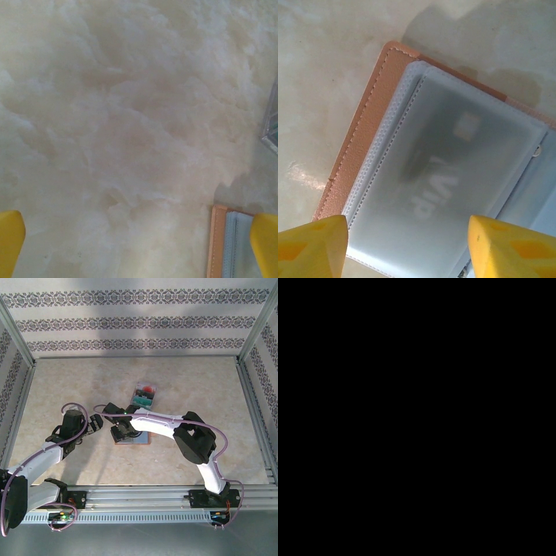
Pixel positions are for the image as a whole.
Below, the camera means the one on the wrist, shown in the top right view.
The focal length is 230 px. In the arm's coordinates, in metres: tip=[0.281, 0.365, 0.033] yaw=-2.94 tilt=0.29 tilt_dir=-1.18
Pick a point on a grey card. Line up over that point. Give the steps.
Grey card: pixel (433, 183)
Where the gripper would land: (409, 210)
Offset right in the image ~ 0.011 m
Offset up in the image ~ 0.013 m
Image right, in the arm's axes = (cos(yaw), sin(yaw)) = (cos(-2.94), sin(-2.94)) = (-0.980, -0.200)
Image up, in the arm's axes = (-sin(yaw), cos(yaw)) = (0.200, -0.980)
Move = offset right * image right + offset up * image up = 0.011 * (-0.980, -0.200) + 0.013 * (0.200, -0.980) = (-0.008, -0.015) m
Target = tip + move = (0.281, 0.365) + (-0.008, -0.015) = (0.273, 0.350) m
Distance to move = sqrt((-0.008)**2 + (-0.015)**2) = 0.017 m
Already lined up (within 0.02 m)? 0.017 < 0.02, so yes
